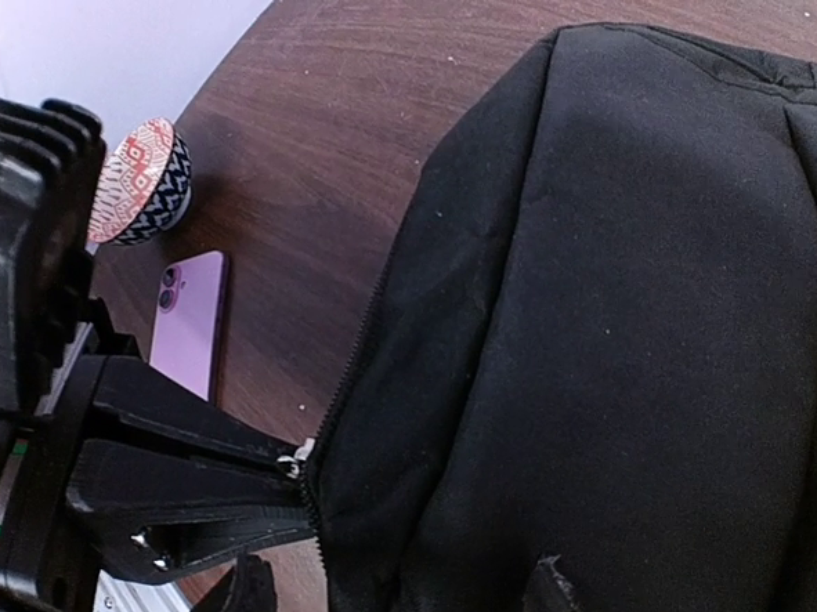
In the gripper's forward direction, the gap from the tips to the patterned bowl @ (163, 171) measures 25.9 cm.
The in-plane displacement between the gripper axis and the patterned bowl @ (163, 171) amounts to 16.7 cm to the left and 7.1 cm up.
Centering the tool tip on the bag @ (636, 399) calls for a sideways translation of 6.2 cm to the right.
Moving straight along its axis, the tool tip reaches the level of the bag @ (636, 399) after 3.0 cm.
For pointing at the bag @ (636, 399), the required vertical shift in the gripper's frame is up.
